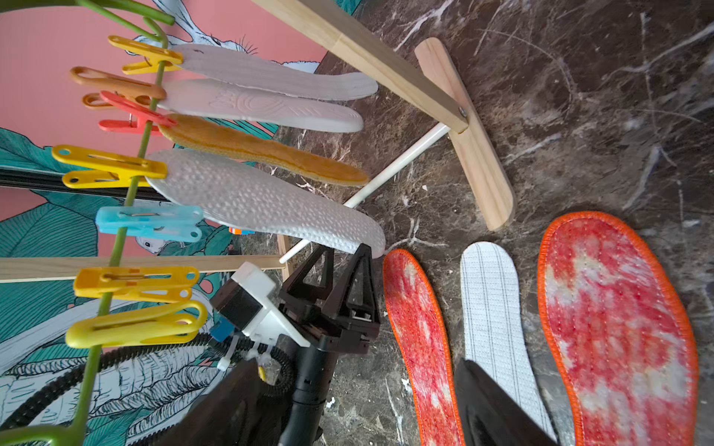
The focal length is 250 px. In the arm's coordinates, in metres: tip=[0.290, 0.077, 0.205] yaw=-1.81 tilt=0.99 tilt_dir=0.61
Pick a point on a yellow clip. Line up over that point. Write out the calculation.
Yellow clip: pixel (117, 168)
Going straight down, the gripper lands at: (519, 311)
Gap right in the image: about -0.152 m
Gap up in the image: about 0.096 m
Image right, in the arm's axes = (cos(yaw), sin(yaw)) = (cos(-1.81), sin(-1.81)) = (-0.237, -0.972)
Image up, in the arm's axes = (-sin(yaw), cos(yaw)) = (0.972, -0.237)
Move = gap right * image right + gap up * image up = -0.152 * (-0.237, -0.972) + 0.096 * (0.972, -0.237) = (0.129, 0.125) m
Goal = tip + move = (0.290, 0.077) + (0.129, 0.125) = (0.419, 0.202) m
Distance to move = sqrt(0.129^2 + 0.125^2) = 0.180 m
Lined up before the move (within 0.02 m)? 0.180 >= 0.02, so no
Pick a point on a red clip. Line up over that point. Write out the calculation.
Red clip: pixel (145, 115)
Going straight down, the gripper lands at: (519, 311)
Gap right in the image: about -0.175 m
Gap up in the image: about 0.146 m
Image right, in the arm's axes = (cos(yaw), sin(yaw)) = (cos(-1.81), sin(-1.81)) = (-0.237, -0.972)
Image up, in the arm's axes = (-sin(yaw), cos(yaw)) = (0.972, -0.237)
Move = gap right * image right + gap up * image up = -0.175 * (-0.237, -0.972) + 0.146 * (0.972, -0.237) = (0.183, 0.135) m
Goal = tip + move = (0.290, 0.077) + (0.183, 0.135) = (0.473, 0.212) m
Distance to move = sqrt(0.183^2 + 0.135^2) = 0.227 m
Lined up before the move (within 0.02 m)? 0.227 >= 0.02, so no
